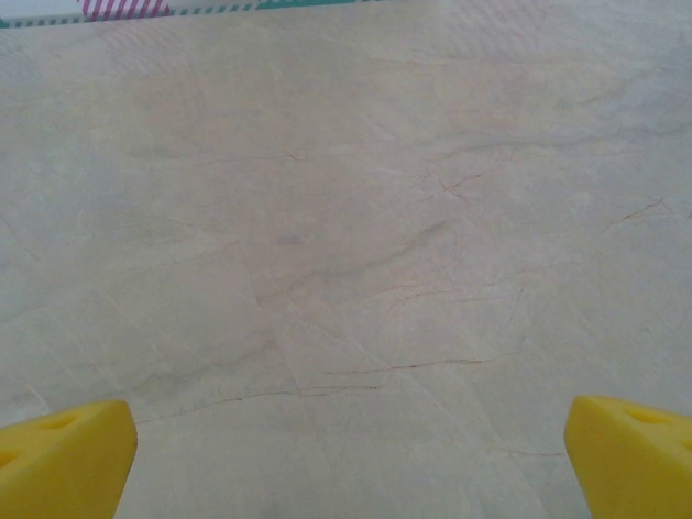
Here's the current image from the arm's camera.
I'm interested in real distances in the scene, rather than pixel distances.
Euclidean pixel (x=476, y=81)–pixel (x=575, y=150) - 0.081 m.
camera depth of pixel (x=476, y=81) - 0.274 m.
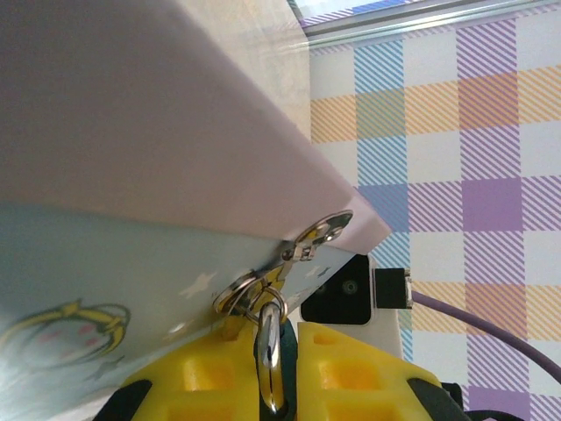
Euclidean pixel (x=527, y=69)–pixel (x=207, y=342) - 0.708 m.
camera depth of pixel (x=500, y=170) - 0.577 m.
